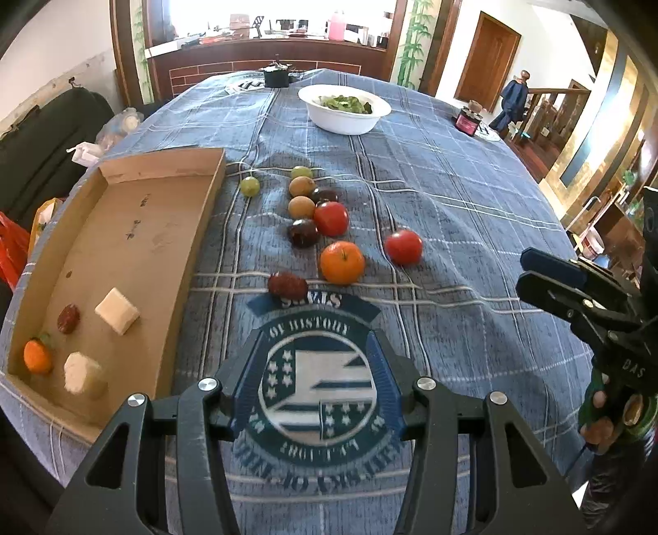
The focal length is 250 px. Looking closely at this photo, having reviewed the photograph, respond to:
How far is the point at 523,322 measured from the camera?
20.7 centimetres

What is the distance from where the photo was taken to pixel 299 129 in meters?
0.361

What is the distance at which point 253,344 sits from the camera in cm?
10.2

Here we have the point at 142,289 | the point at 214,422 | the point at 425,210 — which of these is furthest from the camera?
the point at 425,210

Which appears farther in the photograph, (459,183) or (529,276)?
(459,183)

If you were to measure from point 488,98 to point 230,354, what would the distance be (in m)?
5.329

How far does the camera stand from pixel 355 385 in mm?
169

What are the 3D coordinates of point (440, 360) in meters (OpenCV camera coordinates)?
(0.101, 0.074, 0.181)

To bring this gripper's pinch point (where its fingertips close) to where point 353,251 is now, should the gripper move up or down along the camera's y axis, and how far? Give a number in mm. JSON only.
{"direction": "up", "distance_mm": 50}

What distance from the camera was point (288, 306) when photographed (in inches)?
7.76

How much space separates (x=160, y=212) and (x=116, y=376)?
6.99 inches

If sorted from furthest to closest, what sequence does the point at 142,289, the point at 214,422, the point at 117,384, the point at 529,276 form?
the point at 142,289, the point at 117,384, the point at 529,276, the point at 214,422

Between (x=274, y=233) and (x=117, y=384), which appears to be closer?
(x=117, y=384)

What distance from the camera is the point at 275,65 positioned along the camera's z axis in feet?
1.469

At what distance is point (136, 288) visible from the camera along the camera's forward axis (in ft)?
0.613

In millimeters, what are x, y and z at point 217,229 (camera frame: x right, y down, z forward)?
(-96, -40, 232)

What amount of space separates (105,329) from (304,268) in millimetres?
192

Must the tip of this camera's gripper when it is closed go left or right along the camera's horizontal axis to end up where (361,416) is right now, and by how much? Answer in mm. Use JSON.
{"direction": "right", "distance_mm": 32}

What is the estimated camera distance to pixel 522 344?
19.2 centimetres

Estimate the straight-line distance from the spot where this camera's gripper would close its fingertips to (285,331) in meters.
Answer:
0.060

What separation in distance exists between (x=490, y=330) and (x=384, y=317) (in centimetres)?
10.6

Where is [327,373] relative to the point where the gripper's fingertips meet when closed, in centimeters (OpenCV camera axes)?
(0.8, 3.9, 4.2)

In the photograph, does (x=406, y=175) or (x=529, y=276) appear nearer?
(x=529, y=276)

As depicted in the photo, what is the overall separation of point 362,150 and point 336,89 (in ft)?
0.538

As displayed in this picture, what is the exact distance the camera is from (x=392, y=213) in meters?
0.265

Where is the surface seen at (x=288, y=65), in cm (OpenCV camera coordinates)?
(-6.6, -47.8, 44.8)

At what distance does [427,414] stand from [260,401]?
0.406 feet
